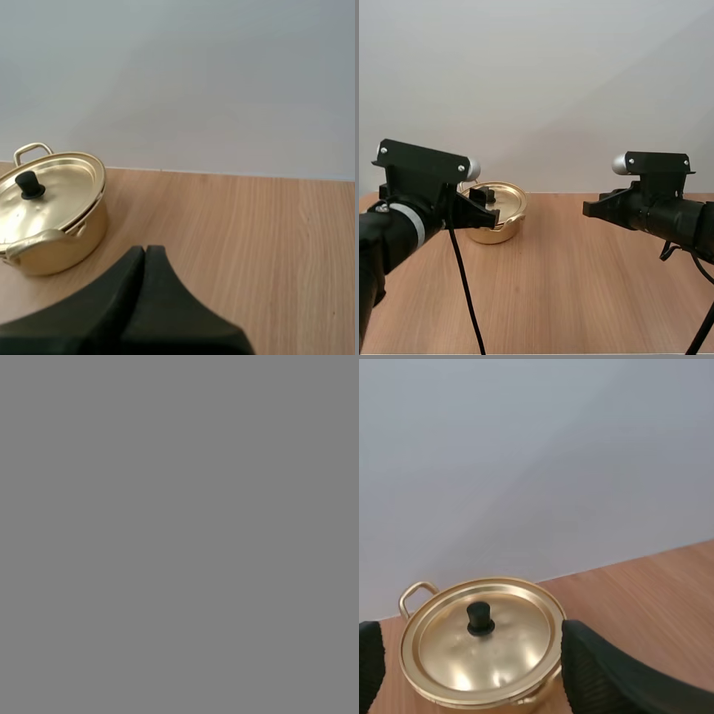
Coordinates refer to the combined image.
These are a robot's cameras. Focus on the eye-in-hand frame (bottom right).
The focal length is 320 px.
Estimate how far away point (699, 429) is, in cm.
43.5
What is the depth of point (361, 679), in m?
0.103
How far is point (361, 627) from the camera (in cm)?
10.7
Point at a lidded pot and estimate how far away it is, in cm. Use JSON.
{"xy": [483, 712], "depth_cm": 27.1}
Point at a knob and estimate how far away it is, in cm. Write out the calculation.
Location: (477, 616)
Edge pixels: (479, 601), (481, 635)
Size in pixels = sqrt((481 - 479)**2 + (635 - 601)**2) = 34 px
Real size ~ 3.3 cm
Distance from the camera = focal length * real size / size in pixels = 320 * 3.3 / 34 = 31.1 cm
